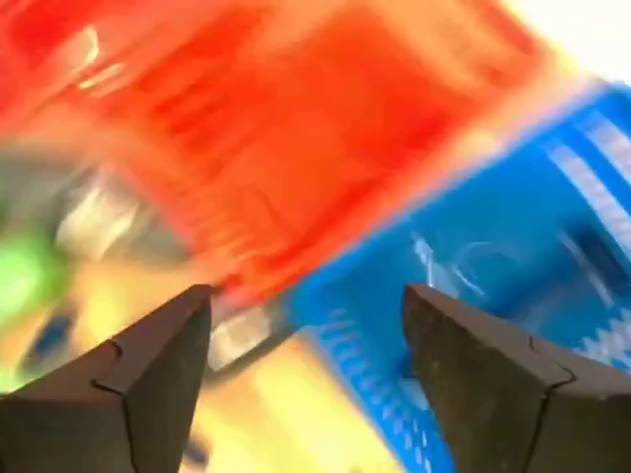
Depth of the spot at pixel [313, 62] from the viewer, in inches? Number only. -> 8.5
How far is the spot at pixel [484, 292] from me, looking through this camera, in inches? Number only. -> 8.5
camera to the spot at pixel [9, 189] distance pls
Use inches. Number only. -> 8.6
